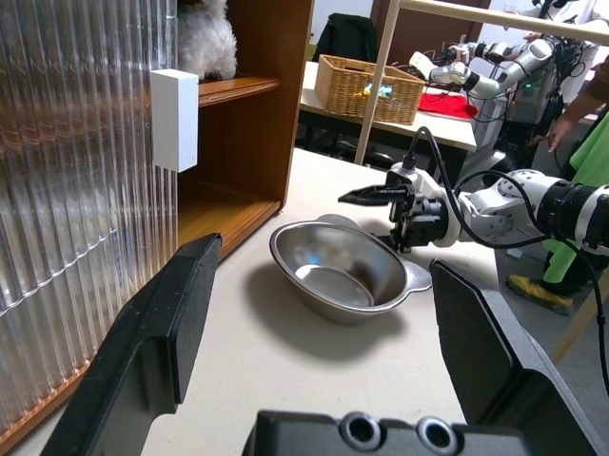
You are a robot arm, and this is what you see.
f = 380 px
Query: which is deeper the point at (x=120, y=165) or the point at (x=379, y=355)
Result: The point at (x=379, y=355)
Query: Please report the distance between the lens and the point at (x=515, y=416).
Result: 0.071 m
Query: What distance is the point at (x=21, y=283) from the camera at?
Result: 0.165 m
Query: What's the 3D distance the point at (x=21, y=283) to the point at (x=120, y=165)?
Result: 0.072 m
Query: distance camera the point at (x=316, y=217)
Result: 0.508 m
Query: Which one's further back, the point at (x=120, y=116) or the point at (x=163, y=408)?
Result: The point at (x=120, y=116)
